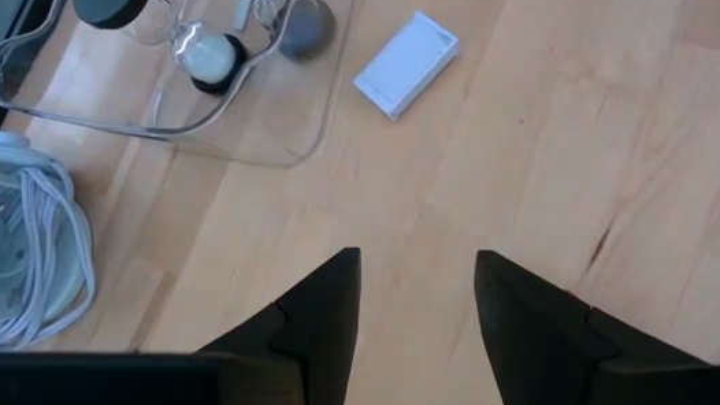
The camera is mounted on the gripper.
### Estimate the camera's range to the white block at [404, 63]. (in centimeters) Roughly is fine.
27 cm

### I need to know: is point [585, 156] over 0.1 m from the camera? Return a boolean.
true

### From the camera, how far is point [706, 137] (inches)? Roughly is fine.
9 in

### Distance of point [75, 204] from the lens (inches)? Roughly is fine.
13 in

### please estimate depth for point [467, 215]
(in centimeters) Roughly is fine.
26 cm

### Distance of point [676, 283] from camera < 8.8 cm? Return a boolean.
false

